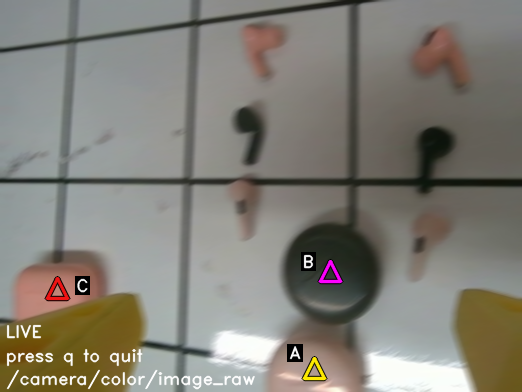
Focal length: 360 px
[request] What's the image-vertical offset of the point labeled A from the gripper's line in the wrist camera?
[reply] down 88 millimeters
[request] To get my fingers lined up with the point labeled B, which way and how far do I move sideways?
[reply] right 17 millimeters
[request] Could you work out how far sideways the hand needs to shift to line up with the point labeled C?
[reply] left 145 millimeters
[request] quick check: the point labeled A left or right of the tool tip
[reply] right
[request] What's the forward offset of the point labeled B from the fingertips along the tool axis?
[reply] 67 millimeters
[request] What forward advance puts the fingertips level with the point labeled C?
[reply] 96 millimeters
